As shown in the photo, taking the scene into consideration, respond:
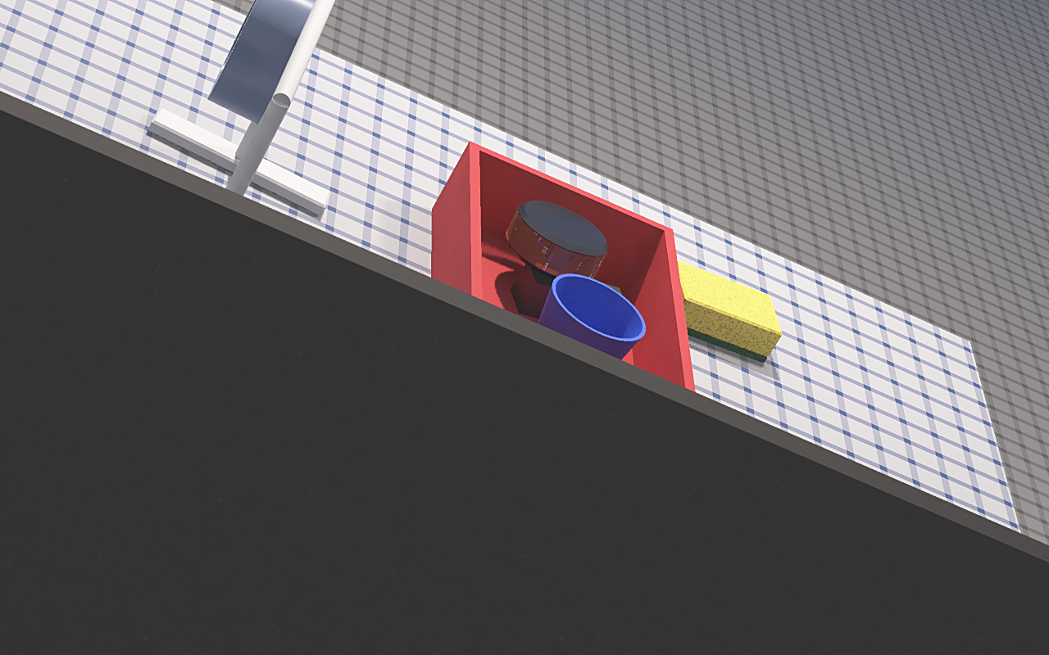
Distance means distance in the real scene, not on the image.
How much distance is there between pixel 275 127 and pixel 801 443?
548mm

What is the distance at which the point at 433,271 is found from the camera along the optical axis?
237.5 cm

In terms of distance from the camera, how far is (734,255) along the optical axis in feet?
8.841

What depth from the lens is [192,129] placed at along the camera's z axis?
2357mm

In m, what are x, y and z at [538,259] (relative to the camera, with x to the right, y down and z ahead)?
(0.011, -0.057, 2.380)

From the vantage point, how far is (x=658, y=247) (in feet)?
8.128

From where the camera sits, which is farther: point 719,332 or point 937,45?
point 937,45

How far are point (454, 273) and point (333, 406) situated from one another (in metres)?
0.696

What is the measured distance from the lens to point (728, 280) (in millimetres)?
2559

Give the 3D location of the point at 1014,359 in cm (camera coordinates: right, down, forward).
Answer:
(85.0, 5.5, 489.7)

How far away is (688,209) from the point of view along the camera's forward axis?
4.757m

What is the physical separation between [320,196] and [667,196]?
2.426 metres

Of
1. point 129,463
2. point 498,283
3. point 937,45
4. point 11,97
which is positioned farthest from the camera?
point 937,45

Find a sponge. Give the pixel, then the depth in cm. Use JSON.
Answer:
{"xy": [728, 313], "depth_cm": 250.5}

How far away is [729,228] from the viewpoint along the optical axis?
477.5cm

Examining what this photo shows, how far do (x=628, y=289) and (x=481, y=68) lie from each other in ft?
7.713

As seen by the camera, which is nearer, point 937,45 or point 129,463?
point 129,463

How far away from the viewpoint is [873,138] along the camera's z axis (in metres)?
5.420
